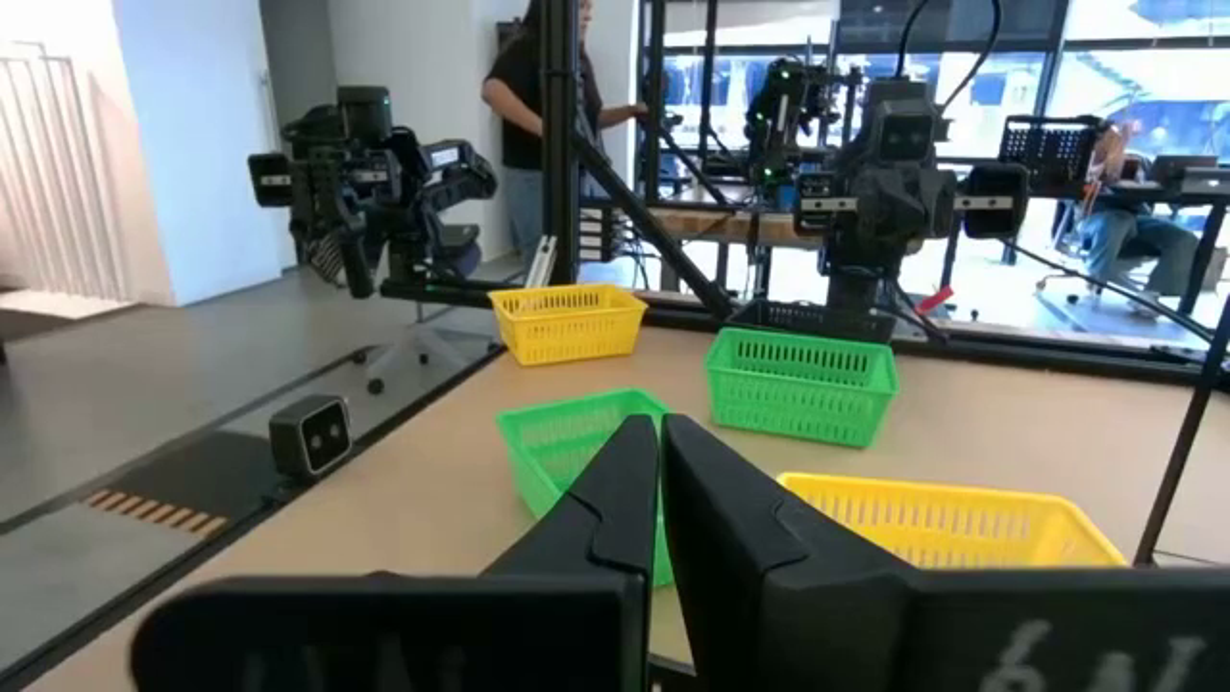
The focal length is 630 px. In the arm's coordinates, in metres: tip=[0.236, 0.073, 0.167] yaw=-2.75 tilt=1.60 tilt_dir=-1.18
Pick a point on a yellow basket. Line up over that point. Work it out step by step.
Yellow basket: at (950, 527)
Going straight down, the gripper lands: below the image
Gap right in the image ≈ 0.181 m
Gap up in the image ≈ 0.197 m
Image right, in the arm's axes = (cos(yaw), sin(yaw)) = (cos(-2.75), sin(-2.75)) = (-0.924, -0.382)
Image up, in the arm's axes = (-sin(yaw), cos(yaw)) = (0.382, -0.924)
Move = gap right × image right + gap up × image up = 0.181 × (-0.924, -0.382) + 0.197 × (0.382, -0.924) = (-0.092, -0.251) m
Goal = tip + move = (0.236, 0.073) + (-0.092, -0.251) = (0.144, -0.178) m
Distance to move = √((-0.092)² + (-0.251)²) = 0.267 m
Lined up before moving (within 0.02 m)? 0.267 ≥ 0.02, so no
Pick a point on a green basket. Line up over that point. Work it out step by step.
Green basket: at (804, 387)
Going straight down, the gripper lands: below the image
Gap right in the image ≈ 0.145 m
Gap up in the image ≈ 0.364 m
Image right, in the arm's axes = (cos(yaw), sin(yaw)) = (cos(-2.75), sin(-2.75)) = (-0.924, -0.382)
Image up, in the arm's axes = (-sin(yaw), cos(yaw)) = (0.382, -0.924)
Move = gap right × image right + gap up × image up = 0.145 × (-0.924, -0.382) + 0.364 × (0.382, -0.924) = (0.005, -0.392) m
Goal = tip + move = (0.236, 0.073) + (0.005, -0.392) = (0.241, -0.319) m
Distance to move = √(0.005² + (-0.392)²) = 0.392 m
Lined up before moving (within 0.02 m)? 0.392 ≥ 0.02, so no
